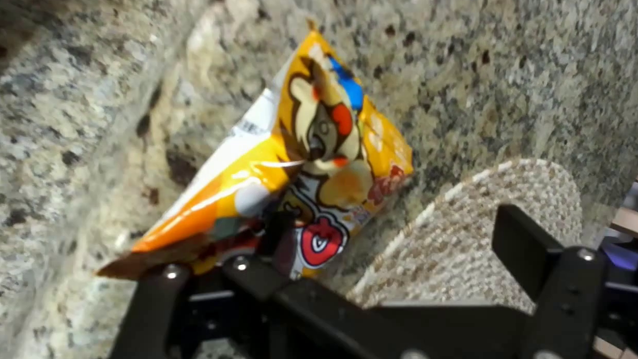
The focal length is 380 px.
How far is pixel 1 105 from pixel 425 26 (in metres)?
0.212

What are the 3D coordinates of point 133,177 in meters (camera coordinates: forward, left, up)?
(0.131, 0.064, 0.001)

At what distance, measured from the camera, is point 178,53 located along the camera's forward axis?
13.4 cm

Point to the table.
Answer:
[456,89]

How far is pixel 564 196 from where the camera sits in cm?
31.9

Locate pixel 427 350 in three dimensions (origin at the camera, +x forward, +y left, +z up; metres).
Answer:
(0.070, -0.020, -0.032)

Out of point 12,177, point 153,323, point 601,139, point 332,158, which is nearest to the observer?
point 153,323

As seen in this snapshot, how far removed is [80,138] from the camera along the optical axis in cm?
21.6

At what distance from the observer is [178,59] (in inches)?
5.22

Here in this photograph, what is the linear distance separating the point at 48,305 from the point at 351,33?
0.151 m

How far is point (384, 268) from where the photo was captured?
20.5cm

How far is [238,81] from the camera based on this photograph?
0.439 feet

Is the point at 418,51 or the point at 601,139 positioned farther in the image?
the point at 601,139

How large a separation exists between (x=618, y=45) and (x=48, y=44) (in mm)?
390

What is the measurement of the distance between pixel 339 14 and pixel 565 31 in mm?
187

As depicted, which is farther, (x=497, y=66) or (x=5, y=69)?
(x=497, y=66)

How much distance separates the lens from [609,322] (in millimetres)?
114

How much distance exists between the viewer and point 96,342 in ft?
0.441
